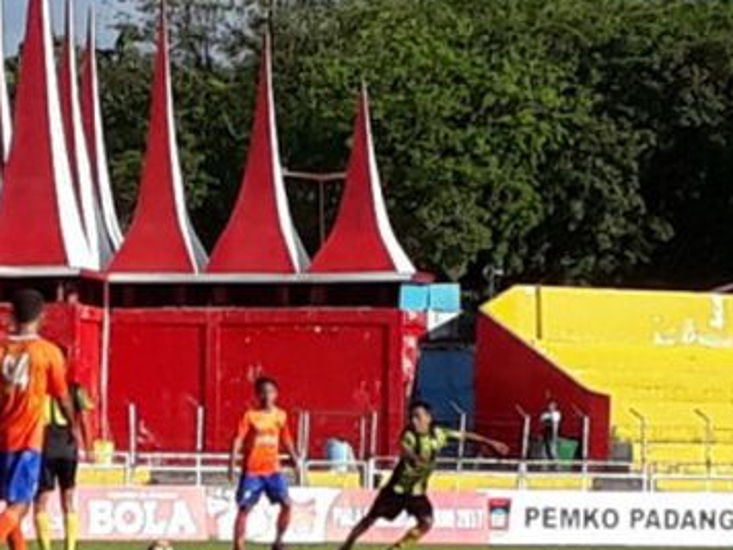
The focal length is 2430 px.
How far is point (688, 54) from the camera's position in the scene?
256 feet

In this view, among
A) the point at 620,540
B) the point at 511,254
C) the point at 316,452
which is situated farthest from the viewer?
the point at 511,254

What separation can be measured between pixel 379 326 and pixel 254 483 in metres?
27.9

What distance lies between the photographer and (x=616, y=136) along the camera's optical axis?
75509mm

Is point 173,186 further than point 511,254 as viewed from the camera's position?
No

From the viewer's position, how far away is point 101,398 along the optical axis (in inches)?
2122

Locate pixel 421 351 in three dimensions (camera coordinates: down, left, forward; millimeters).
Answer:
(1856, -1327, 59432)

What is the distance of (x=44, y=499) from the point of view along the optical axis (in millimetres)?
18602

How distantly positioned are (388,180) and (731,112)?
11.8 meters

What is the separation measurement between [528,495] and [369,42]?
40.9m

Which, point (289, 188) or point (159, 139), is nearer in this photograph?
point (159, 139)

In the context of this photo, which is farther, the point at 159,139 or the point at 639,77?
the point at 639,77

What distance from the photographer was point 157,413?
177 ft

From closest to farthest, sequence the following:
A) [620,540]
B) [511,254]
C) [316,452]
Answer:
[620,540]
[316,452]
[511,254]

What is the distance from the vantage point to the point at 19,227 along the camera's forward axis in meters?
52.8

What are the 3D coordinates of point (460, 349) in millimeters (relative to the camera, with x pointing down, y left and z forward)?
(1855, -2339, 61088)

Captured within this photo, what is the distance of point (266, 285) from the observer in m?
54.4

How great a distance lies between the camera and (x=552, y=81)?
2987 inches

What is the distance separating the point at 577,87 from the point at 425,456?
52.7 meters

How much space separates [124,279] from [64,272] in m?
2.21

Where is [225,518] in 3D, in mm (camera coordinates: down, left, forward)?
(3691, 2139, 36861)

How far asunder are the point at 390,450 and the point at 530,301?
7.17 meters

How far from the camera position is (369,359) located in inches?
2109
